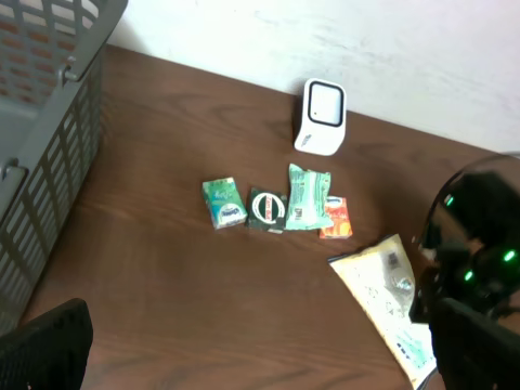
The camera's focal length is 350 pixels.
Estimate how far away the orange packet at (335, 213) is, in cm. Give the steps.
True size ~ 7.1 cm
Endpoints: (335, 197), (335, 237)
Apparent size = 237 - 197 = 40 px
Distance = focal length * true size / apparent size = 350 * 7.1 / 40 = 62.1 cm
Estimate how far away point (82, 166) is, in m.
0.453
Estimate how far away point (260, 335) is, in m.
0.501
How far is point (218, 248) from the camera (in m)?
0.544
